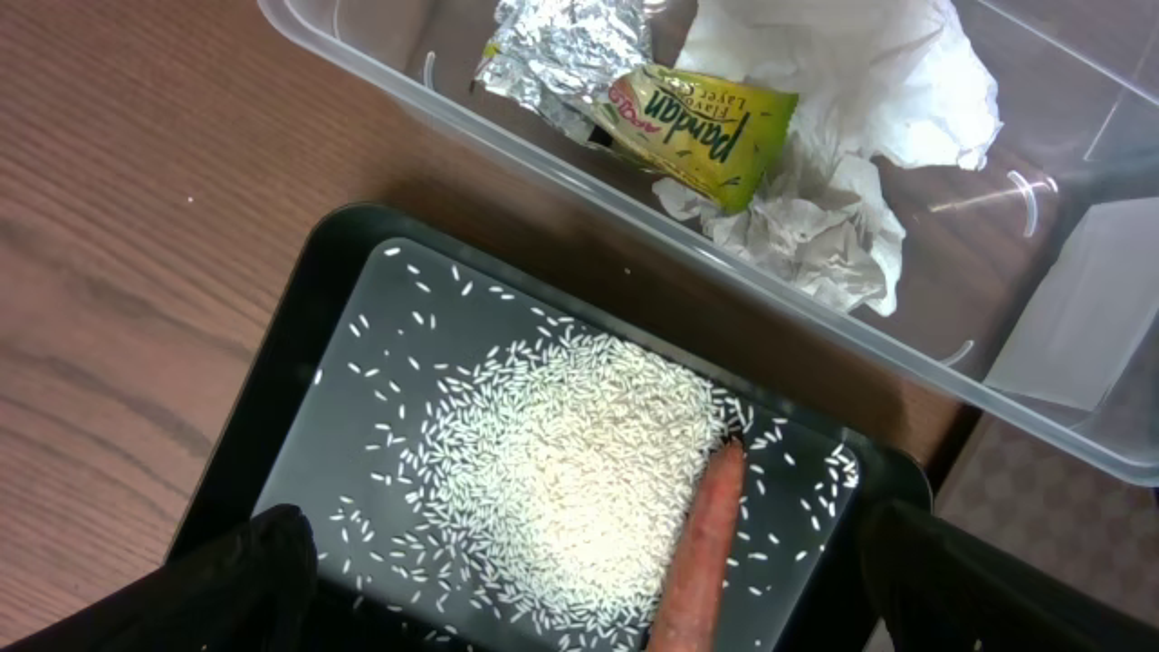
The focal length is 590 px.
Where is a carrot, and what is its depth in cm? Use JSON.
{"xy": [678, 613], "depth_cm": 25.0}
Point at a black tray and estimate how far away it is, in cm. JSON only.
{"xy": [348, 283], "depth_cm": 25.9}
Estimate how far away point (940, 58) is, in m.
0.218
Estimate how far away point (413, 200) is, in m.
0.263
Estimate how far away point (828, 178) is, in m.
0.225
